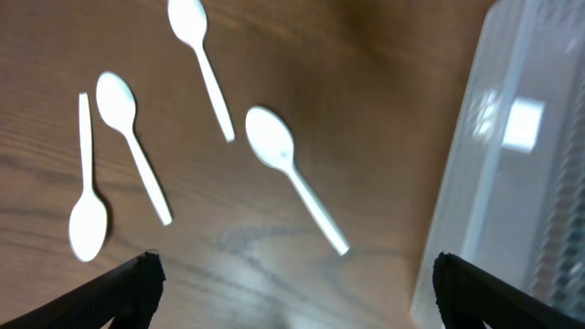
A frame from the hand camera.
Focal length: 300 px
1. Estimate how far from the lens the spot at pixel x=494, y=104 is.
(1) 22.3 cm
(2) 12.1 cm
(3) 3.6 cm
(4) 6.6 cm
1
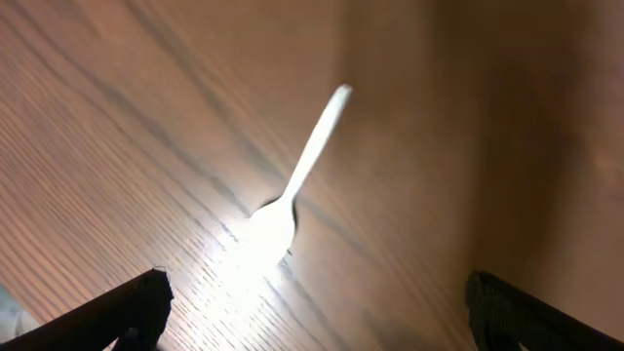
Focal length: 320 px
2. Estimate how far from the lens the spot at pixel x=472, y=107 is.
(1) 25.3 cm
(2) 78.9 cm
(3) 37.0 cm
(4) 54.0 cm
1
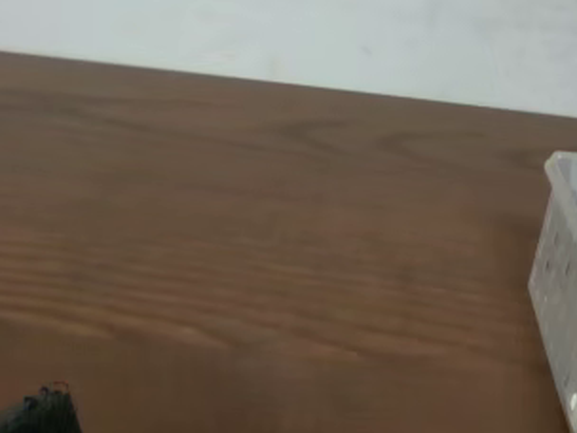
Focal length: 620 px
3. Estimate how far from the lens the spot at pixel x=574, y=213 is.
(1) 28.9 cm
(2) 43.8 cm
1
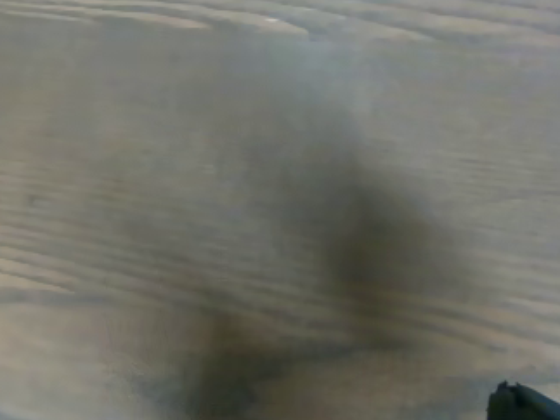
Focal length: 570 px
4. Estimate how far from the lens the spot at pixel x=196, y=4 is.
(1) 36.1 cm
(2) 57.9 cm
1
